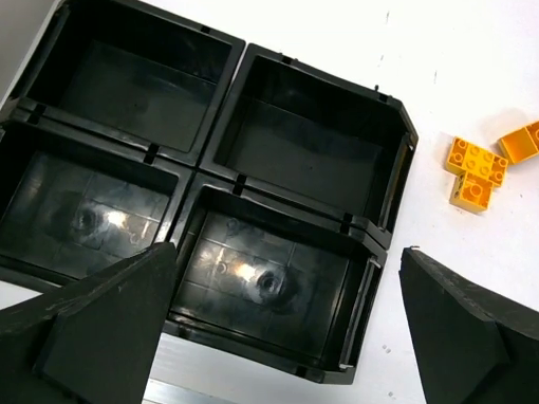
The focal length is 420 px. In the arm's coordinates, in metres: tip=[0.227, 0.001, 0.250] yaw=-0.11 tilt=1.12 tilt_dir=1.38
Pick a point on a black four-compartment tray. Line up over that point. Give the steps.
Black four-compartment tray: at (321, 142)
Going straight down, the gripper lands at: (249, 286)
Offset right in the picture ≈ 0.067 m
Offset up in the picture ≈ 0.145 m
Picture right, in the arm's axes = (cos(yaw), sin(yaw)) = (cos(-0.11), sin(-0.11)) = (0.994, -0.110)
Picture up, in the arm's axes = (-sin(yaw), cos(yaw)) = (0.110, 0.994)
Move = offset right × picture right + offset up × picture up = 0.067 × (0.994, -0.110) + 0.145 × (0.110, 0.994) = (0.083, 0.137) m
Target = tip + move = (0.227, 0.001) + (0.083, 0.137) = (0.310, 0.138) m
Length of the move = √(0.083² + 0.137²) = 0.160 m
Lined up already (within 0.02 m)? 0.160 ≥ 0.02, so no
